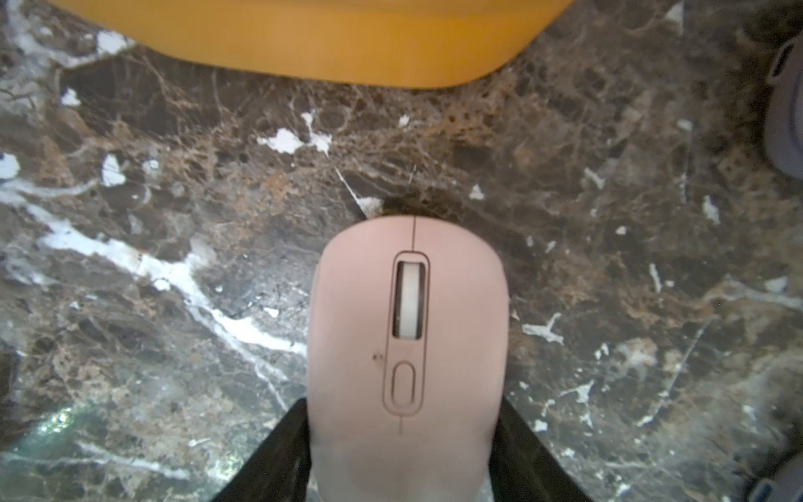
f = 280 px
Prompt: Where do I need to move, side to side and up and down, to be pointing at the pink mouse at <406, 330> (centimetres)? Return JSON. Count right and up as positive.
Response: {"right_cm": 0.1, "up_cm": 3.5}

